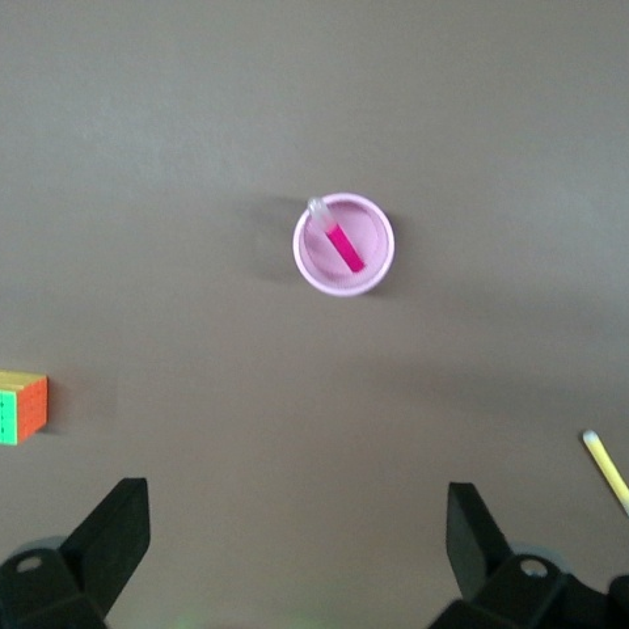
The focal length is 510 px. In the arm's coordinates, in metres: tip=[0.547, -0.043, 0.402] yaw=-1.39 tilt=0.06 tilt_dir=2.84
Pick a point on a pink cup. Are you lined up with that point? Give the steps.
Pink cup: at (316, 254)
Where the gripper would land: (330, 325)
Offset right in the image ≈ -0.014 m
Offset up in the image ≈ 0.079 m
Image right, in the arm's axes = (cos(yaw), sin(yaw)) = (cos(-1.39), sin(-1.39)) = (0.180, -0.984)
Image up, in the arm's axes = (-sin(yaw), cos(yaw)) = (0.984, 0.180)
Move = offset right × image right + offset up × image up = -0.014 × (0.180, -0.984) + 0.079 × (0.984, 0.180) = (0.075, 0.028) m
New position = tip + move = (0.547, -0.043) + (0.075, 0.028) = (0.622, -0.015) m
Length of the move = √(0.075² + 0.028²) = 0.080 m
Lined up (within 0.02 m)? 0.080 ≥ 0.02, so no
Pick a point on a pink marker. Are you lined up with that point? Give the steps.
Pink marker: at (319, 212)
Where the gripper would land: (330, 325)
Offset right in the image ≈ -0.005 m
Offset up in the image ≈ 0.116 m
Image right, in the arm's axes = (cos(yaw), sin(yaw)) = (cos(-1.39), sin(-1.39)) = (0.180, -0.984)
Image up, in the arm's axes = (-sin(yaw), cos(yaw)) = (0.984, 0.180)
Move = offset right × image right + offset up × image up = -0.005 × (0.180, -0.984) + 0.116 × (0.984, 0.180) = (0.113, 0.026) m
New position = tip + move = (0.547, -0.043) + (0.113, 0.026) = (0.660, -0.017) m
Length of the move = √(0.113² + 0.026²) = 0.116 m
Lined up (within 0.02 m)? 0.116 ≥ 0.02, so no
